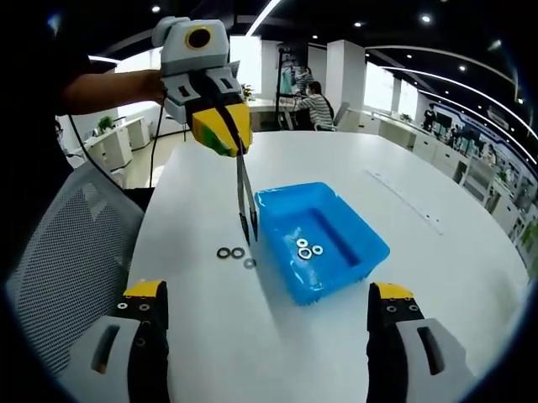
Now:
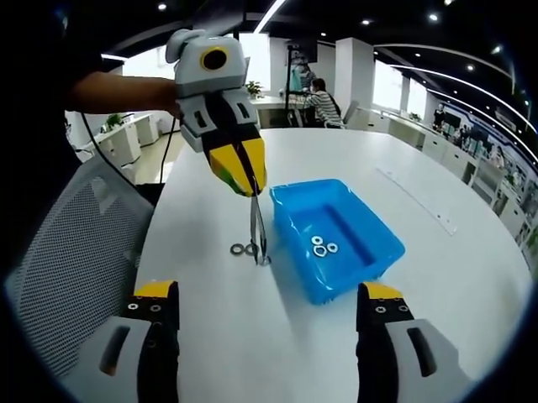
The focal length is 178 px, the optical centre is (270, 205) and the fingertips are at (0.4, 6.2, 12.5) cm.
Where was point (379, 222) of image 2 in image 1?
[364, 225]
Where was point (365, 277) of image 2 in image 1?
[350, 278]
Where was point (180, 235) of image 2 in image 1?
[169, 239]
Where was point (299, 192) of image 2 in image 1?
[285, 196]
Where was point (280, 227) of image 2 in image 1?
[265, 231]
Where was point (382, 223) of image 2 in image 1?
[367, 225]
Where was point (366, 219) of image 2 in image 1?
[351, 221]
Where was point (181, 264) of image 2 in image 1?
[170, 268]
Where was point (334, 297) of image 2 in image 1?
[319, 299]
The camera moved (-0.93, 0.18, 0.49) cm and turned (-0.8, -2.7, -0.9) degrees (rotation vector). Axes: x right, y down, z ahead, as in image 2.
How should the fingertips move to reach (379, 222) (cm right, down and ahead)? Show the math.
Match in image 1: (364, 225)
Lens distortion: too large to triangulate
Estimated depth ≈ 19.8 cm
Right of the camera ≈ 14.1 cm
Down from the camera ≈ 2.3 cm
From the fingertips = (right, down, depth) − fingertips = (14.1, 2.3, 19.8) − (0.4, 6.2, 12.5) = (13.7, -3.9, 7.3) cm
Between the fingers? no
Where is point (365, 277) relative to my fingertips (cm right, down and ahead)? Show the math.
Match in image 1: (350, 278)
Lens distortion: too large to triangulate
Estimated depth ≈ 14.2 cm
Right of the camera ≈ 9.0 cm
Down from the camera ≈ 6.9 cm
From the fingertips = (right, down, depth) − fingertips = (9.0, 6.9, 14.2) − (0.4, 6.2, 12.5) = (8.6, 0.7, 1.7) cm
Between the fingers? no
